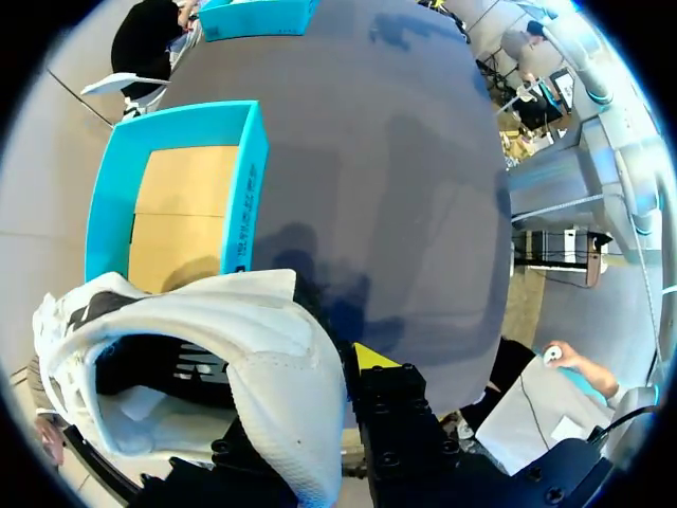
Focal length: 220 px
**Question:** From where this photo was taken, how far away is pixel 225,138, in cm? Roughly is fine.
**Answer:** 33 cm

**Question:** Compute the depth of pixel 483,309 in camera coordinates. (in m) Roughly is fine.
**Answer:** 0.47 m

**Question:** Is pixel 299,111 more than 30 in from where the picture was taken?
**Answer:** no

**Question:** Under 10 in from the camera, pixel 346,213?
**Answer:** no

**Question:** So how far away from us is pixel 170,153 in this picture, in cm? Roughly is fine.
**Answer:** 34 cm

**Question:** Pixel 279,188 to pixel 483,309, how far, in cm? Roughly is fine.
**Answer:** 55 cm

